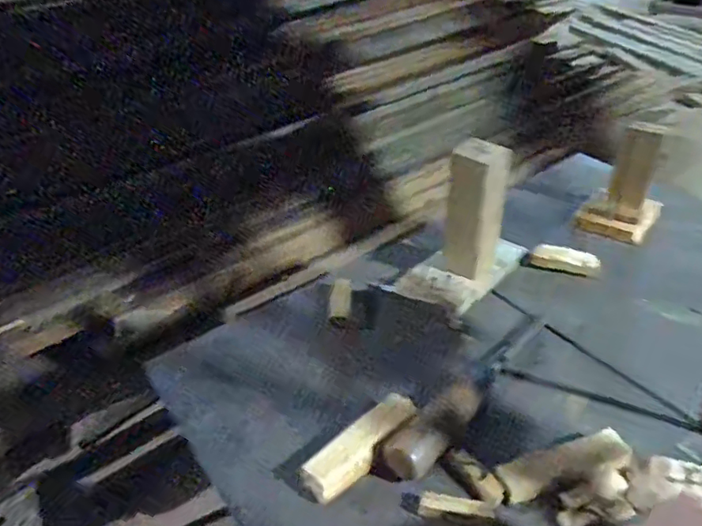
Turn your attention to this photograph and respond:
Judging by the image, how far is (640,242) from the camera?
2.030 feet

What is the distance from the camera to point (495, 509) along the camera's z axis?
1.287 ft

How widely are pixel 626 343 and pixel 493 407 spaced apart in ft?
0.537

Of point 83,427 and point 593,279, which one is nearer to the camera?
point 83,427

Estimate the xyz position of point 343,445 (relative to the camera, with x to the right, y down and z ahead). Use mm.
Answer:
(-6, 135, 418)

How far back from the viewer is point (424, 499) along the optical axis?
1.290 ft

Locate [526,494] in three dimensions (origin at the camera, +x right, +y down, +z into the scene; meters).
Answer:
(0.123, 0.162, 0.395)

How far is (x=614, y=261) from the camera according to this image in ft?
1.966

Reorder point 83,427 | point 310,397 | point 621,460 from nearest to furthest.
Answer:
point 83,427 → point 621,460 → point 310,397

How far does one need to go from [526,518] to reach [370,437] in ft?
0.395

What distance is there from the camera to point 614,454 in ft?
1.320

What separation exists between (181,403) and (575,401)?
307 mm

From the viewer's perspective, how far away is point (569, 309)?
1.806ft

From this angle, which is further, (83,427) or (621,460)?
(621,460)

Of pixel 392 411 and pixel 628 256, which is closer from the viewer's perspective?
pixel 392 411

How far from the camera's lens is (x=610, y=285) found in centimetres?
57.2

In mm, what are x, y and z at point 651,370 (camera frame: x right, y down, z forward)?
(267, 96, 502)

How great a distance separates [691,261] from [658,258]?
3.0 cm

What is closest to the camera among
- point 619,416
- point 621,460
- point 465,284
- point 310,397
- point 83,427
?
point 83,427

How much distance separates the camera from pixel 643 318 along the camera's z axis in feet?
1.764

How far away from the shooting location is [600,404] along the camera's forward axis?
450mm

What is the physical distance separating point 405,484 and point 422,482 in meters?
0.012

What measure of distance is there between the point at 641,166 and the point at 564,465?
384mm
